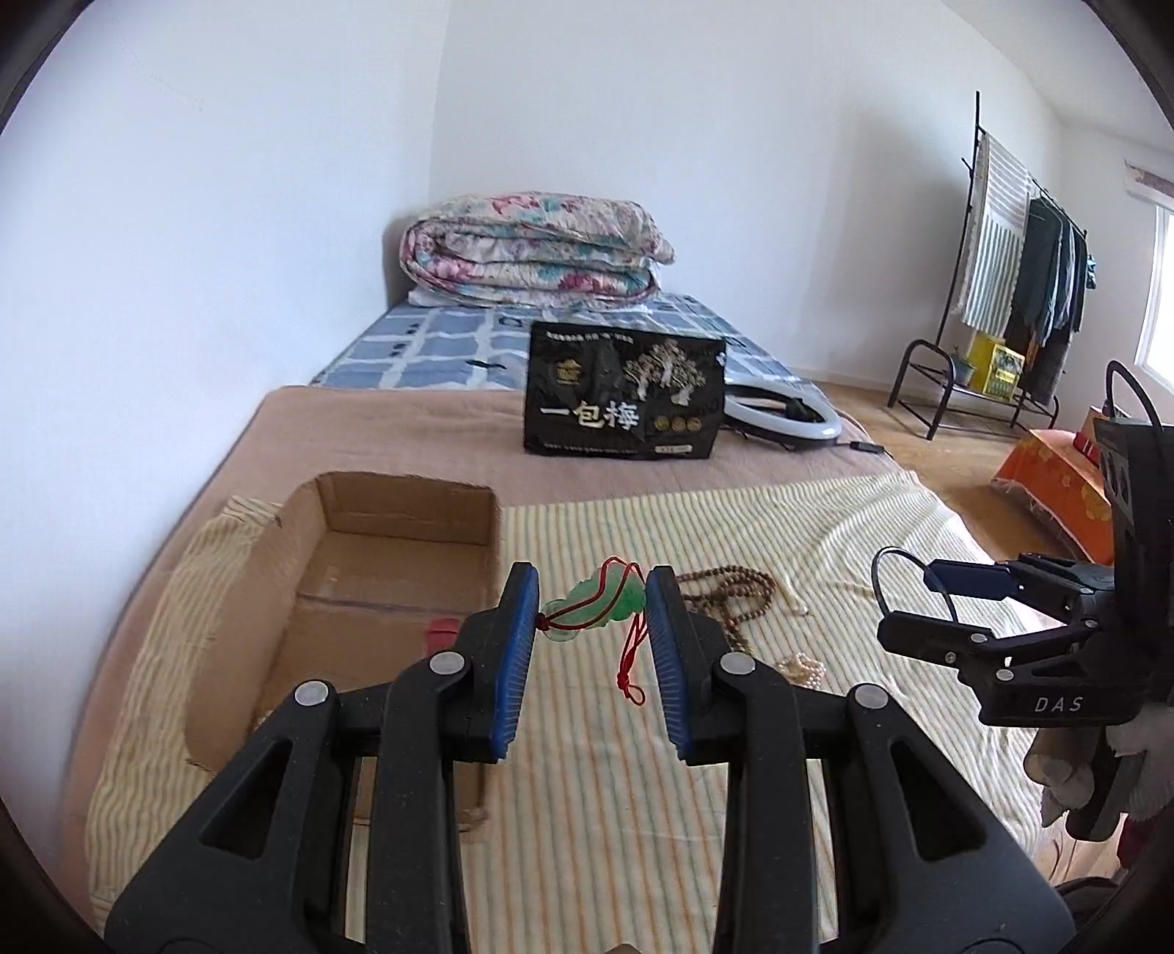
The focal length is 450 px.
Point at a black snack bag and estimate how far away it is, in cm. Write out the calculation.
Position in the image: (605, 392)
Opposite edges: (526, 386), (723, 398)
Span in pixels = sqrt((723 - 526)^2 + (398 - 386)^2) = 197 px
Actual span ≈ 23.3 cm
Distance = focal length * actual span / span in pixels = 450 * 23.3 / 197 = 53.2 cm
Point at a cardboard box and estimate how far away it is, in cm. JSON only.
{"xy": [336, 594], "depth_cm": 29.8}
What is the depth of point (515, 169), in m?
1.34
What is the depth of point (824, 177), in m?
1.44
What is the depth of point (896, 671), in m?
0.29
